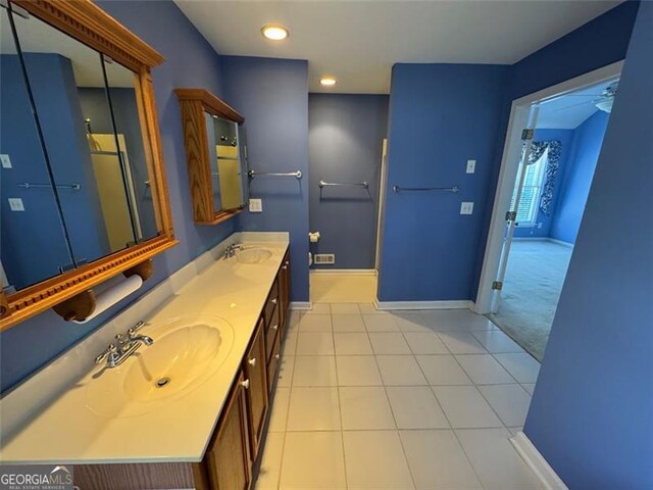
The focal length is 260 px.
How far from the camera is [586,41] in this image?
1.68m

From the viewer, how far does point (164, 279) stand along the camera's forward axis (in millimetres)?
1396

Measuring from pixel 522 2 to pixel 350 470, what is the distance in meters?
2.74

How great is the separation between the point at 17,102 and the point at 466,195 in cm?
298

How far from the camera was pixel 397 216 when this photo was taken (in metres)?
2.66

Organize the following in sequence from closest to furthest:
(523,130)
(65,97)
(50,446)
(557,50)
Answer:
(50,446) < (65,97) < (557,50) < (523,130)

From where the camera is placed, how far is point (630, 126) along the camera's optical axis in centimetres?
94

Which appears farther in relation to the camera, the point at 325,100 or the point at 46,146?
the point at 325,100

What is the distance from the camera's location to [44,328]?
79 centimetres

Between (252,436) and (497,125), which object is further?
(497,125)

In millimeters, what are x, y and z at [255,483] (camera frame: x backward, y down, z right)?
(-1271, 1170, -348)

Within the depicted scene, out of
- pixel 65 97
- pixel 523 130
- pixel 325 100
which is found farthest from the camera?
pixel 325 100

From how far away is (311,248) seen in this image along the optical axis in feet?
12.6

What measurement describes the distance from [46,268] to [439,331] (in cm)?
274

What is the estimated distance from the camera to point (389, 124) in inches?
98.4

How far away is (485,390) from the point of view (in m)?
1.86

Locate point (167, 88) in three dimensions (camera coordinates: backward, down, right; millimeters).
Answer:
(-1427, -864, -875)

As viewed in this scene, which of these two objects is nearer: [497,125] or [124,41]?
[124,41]

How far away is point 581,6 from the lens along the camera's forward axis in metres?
1.50

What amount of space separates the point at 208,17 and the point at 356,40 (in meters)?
1.01

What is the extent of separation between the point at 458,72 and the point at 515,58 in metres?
0.44

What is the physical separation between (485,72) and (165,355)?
320 centimetres

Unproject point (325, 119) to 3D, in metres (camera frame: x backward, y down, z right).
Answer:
(-3.35, -1.62, -0.01)
